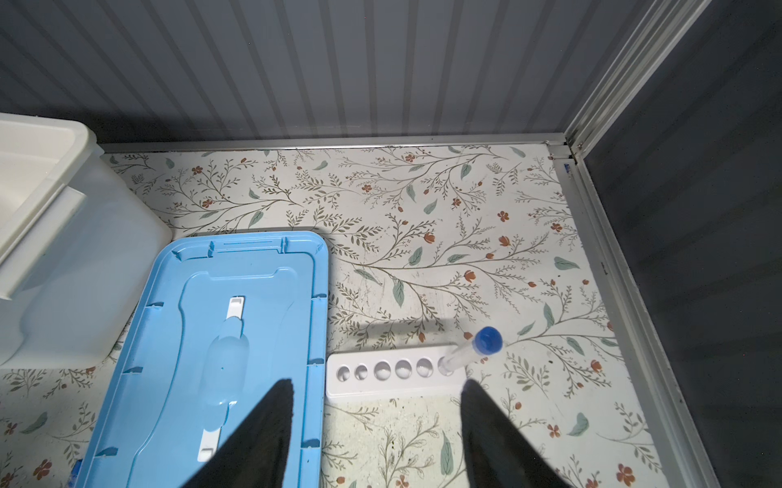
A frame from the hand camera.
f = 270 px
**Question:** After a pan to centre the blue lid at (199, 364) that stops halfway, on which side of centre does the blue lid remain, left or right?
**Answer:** Left.

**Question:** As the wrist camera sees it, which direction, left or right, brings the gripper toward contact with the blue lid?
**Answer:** Left.

